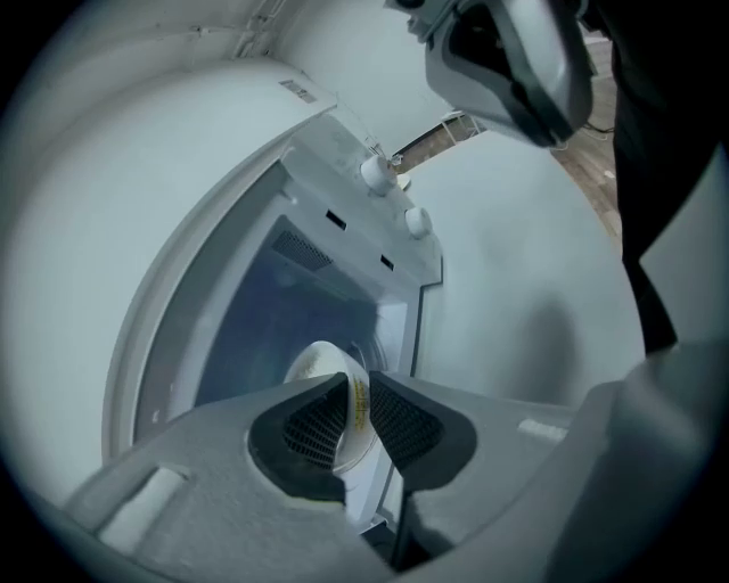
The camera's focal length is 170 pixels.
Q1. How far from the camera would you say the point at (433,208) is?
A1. roughly 0.341 metres

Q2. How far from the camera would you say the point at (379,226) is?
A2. roughly 0.174 metres

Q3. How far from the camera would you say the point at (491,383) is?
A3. roughly 0.145 metres

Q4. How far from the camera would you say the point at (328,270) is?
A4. roughly 0.189 metres

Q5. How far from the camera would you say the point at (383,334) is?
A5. roughly 0.229 metres

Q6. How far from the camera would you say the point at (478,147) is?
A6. roughly 0.316 metres

